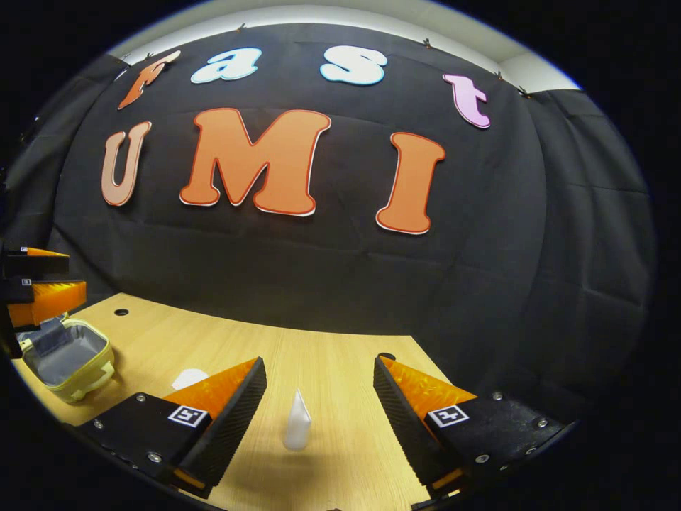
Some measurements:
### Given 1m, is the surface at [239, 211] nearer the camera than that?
yes

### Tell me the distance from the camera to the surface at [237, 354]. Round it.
0.45m

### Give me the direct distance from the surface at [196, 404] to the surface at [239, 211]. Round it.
0.50m

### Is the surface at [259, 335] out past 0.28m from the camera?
yes

